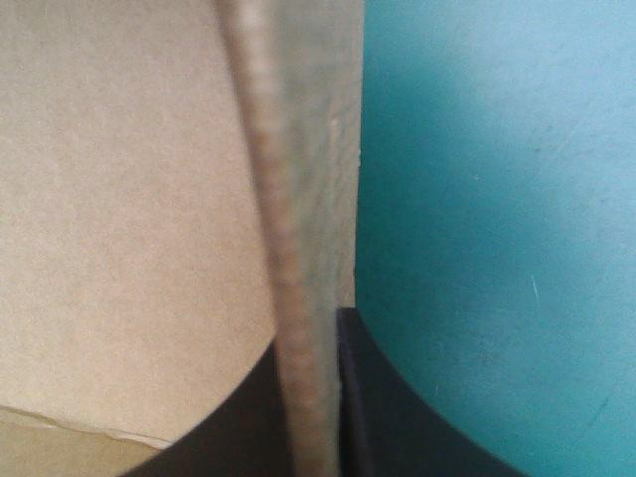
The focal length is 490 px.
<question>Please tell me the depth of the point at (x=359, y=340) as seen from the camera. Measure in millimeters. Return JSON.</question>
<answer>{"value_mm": 101}</answer>
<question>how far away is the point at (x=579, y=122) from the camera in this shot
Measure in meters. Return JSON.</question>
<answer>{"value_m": 0.189}</answer>
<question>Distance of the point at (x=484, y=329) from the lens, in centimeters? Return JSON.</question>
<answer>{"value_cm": 21.5}</answer>
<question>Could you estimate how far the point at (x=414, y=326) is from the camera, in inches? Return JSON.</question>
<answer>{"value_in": 8.9}</answer>
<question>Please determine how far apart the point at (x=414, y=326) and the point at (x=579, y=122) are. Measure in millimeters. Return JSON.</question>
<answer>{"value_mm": 109}</answer>
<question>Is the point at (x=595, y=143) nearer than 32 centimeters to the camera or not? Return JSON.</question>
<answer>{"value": true}</answer>
